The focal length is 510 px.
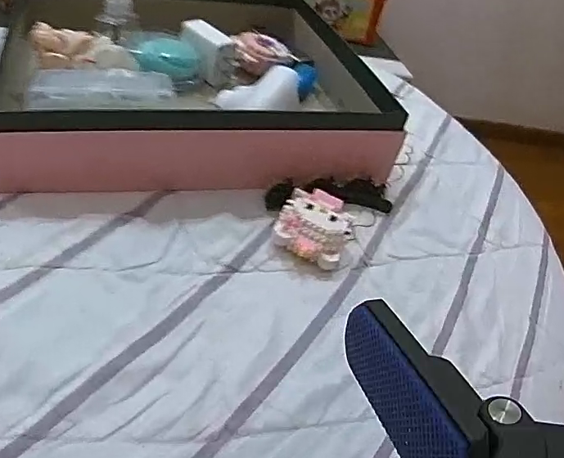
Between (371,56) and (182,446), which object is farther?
(371,56)

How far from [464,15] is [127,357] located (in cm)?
177.1

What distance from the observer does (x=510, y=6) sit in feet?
5.356

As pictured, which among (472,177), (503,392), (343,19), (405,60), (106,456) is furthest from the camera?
(405,60)

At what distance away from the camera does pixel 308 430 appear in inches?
8.93

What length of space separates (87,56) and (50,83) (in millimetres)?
67

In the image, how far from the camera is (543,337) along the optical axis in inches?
12.02

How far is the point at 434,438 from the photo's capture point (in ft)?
0.268

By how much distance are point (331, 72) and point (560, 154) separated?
2211mm

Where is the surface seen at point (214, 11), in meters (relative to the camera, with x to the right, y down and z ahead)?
(-0.060, -0.214, 0.465)

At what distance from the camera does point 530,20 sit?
169.2 cm

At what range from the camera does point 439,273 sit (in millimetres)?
324

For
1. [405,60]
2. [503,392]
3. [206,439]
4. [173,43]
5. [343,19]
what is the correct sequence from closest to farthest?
1. [206,439]
2. [503,392]
3. [173,43]
4. [343,19]
5. [405,60]

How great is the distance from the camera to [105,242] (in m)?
0.271

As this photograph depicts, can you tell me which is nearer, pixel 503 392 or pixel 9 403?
pixel 9 403

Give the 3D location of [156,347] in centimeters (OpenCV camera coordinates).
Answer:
(-5.8, 5.8, 23.5)

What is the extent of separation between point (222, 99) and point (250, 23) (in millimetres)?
181

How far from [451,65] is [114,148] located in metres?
1.748

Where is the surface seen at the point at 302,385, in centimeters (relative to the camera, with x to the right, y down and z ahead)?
(1.3, 7.7, 24.3)

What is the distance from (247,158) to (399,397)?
0.782ft

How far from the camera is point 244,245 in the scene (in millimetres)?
299

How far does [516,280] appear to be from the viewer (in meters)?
0.338

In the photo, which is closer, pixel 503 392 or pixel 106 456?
pixel 106 456
